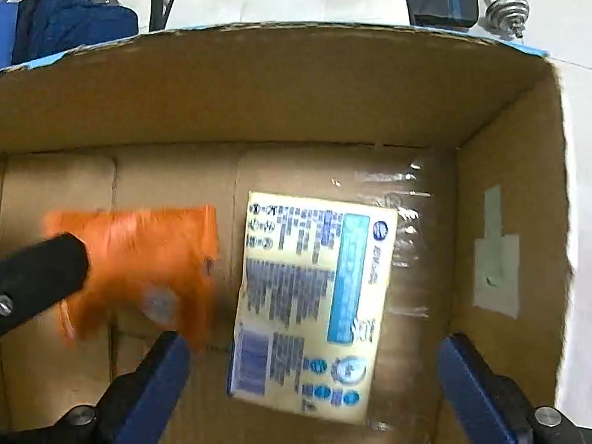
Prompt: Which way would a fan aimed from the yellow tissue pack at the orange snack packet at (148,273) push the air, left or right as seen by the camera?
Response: left

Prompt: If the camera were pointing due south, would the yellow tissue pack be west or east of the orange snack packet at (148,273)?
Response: west

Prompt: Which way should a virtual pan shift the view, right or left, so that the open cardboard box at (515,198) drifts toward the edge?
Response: left

